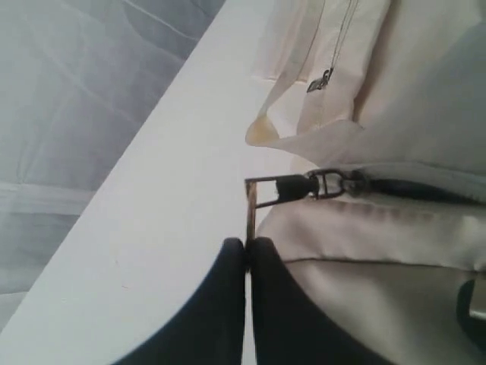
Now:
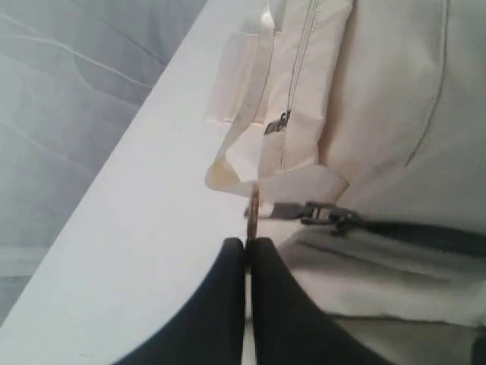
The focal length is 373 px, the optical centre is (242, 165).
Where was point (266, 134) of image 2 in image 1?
[308, 91]
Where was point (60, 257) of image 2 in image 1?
[105, 198]
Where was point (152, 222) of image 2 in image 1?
[190, 172]
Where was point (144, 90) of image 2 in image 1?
[190, 43]
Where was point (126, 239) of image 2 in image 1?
[166, 187]
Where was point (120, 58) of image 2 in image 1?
[168, 9]
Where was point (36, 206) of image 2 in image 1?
[85, 150]
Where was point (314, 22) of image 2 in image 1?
out of view
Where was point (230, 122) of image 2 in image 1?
[274, 80]
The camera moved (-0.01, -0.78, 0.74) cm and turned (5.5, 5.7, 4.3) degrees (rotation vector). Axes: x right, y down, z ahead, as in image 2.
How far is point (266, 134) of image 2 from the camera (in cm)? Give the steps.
Same point in image 1: (308, 91)
Lens distortion: small
With the camera's turn undone = (308, 91) rotated by (-5.5, -5.7, -4.3) degrees = (265, 125)
Parallax in y = 125 - 134 = -9 px, too small to triangulate
Depth ≈ 30.7 cm
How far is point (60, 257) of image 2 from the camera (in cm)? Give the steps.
Same point in image 1: (105, 198)
Lens distortion: small
With the camera's turn undone = (105, 198) rotated by (-5.5, -5.7, -4.3) degrees = (63, 249)
Parallax in y = 249 - 257 = -8 px, too small to triangulate
Depth ≈ 51.0 cm
